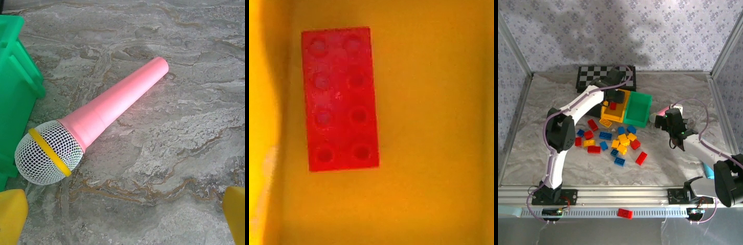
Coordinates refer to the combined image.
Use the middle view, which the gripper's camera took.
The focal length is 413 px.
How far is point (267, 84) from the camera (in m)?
0.167
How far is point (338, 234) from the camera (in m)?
0.196
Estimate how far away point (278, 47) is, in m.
0.182
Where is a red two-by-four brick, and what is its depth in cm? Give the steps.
Position in the image: (339, 100)
Edges: (335, 28), (344, 169)
Size in pixels = √((344 − 335)² + (169 − 28)²) = 141 px
True size ≈ 6.1 cm
Depth = focal length × true size ÷ size in pixels = 413 × 6.1 ÷ 141 = 17.9 cm
